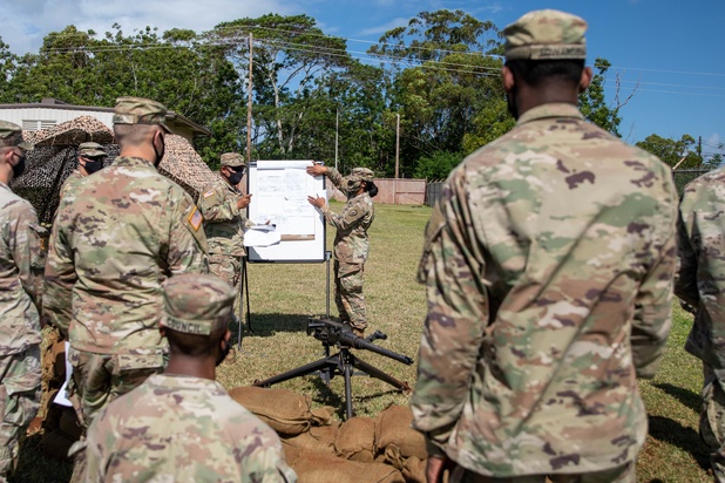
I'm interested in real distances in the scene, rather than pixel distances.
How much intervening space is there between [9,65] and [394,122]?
89.0 ft

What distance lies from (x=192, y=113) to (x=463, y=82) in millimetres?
22633

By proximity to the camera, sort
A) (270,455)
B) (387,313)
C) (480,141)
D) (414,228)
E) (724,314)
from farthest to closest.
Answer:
(480,141)
(414,228)
(387,313)
(724,314)
(270,455)

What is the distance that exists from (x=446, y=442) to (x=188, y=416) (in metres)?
0.91

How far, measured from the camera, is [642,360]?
254 cm

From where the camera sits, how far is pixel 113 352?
3.44 metres

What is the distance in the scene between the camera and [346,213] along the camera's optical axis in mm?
7907

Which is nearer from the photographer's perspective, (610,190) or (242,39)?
(610,190)

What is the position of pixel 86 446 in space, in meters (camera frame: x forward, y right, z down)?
(2.14, -0.92, 0.68)

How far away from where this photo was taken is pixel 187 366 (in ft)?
6.93

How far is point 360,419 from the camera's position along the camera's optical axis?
486 cm

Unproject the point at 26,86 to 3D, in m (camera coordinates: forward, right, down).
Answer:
(36.65, -20.02, -9.26)

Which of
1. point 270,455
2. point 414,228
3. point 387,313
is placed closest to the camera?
point 270,455

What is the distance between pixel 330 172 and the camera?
848 cm

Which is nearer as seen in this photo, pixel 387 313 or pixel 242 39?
pixel 387 313

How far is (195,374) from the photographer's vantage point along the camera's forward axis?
212cm

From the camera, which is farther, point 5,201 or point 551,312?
point 5,201

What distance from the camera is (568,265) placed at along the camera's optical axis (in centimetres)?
220

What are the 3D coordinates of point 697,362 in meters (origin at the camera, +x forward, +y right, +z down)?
(8.26, 3.89, 1.40)

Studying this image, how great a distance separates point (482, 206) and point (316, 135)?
143 feet

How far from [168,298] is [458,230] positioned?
0.99 metres

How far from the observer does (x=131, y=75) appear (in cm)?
3807

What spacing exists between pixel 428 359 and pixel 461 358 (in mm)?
108
